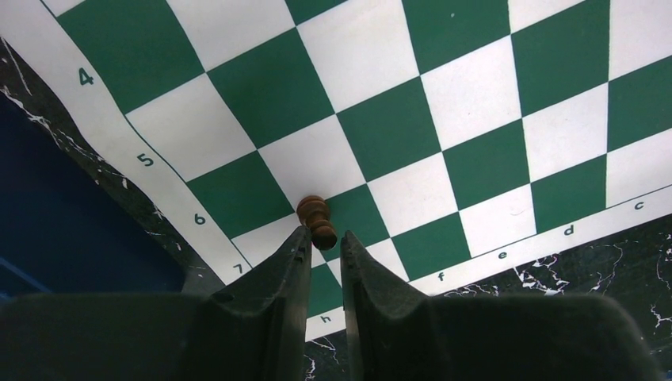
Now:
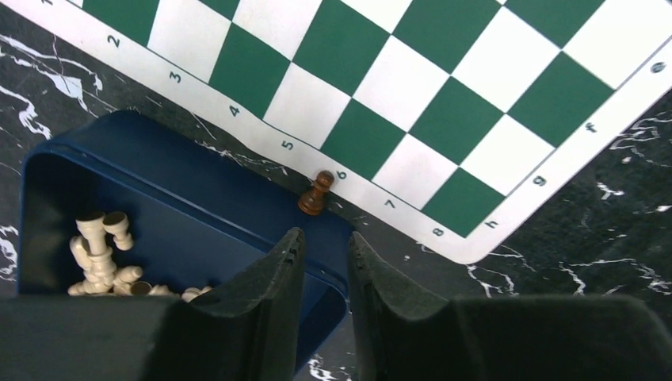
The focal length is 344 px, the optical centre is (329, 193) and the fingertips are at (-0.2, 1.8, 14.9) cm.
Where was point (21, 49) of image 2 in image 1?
out of view
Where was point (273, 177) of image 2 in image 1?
[103, 182]
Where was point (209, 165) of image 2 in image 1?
[3, 123]
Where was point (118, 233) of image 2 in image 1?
out of view
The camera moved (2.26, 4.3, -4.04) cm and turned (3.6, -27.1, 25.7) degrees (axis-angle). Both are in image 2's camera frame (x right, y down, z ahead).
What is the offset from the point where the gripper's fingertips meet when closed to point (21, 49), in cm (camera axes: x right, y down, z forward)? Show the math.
Match in image 1: out of view, so can't triangulate
Depth ≈ 19.6 cm
Right of the camera ≈ -17.8 cm
Down from the camera ≈ -8.3 cm
Offset = (right, down, depth) - fingertips = (-17.8, -8.3, 19.6) - (-0.2, 1.8, 14.9) = (-17.6, -10.1, 4.7) cm
Between the fingers? no
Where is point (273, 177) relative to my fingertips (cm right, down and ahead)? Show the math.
Match in image 1: (103, 182)
Lens distortion: small
Without the rotation = (103, 182) rotated by (-3.6, 27.1, -25.7) degrees = (305, 255)
Parallax in y = 255 - 177 = 78 px
Pixels from centre = 255 - 193 = 62 px
Depth = (focal length * move down - pixels from centre * move ahead) / parallax = (344 * 4.3 - 62 * (-4.04)) / 78 = (1479.2 - (-250.48)) / 78 = 1729.68 / 78 = 22.2 cm
Right of the camera = (x - centre x) * depth / focal length = (273 - 329) * 22.2 / 344 = -3.6 cm
Down from the camera = (y - centre y) * depth / focal length = (177 - 193) * 22.2 / 344 = -1.0 cm
Offset = (right, down, depth) - fingertips = (-3.6, -1.0, 22.2) - (-0.2, 1.8, 14.9) = (-3.4, -2.8, 7.3) cm
Between the fingers? no
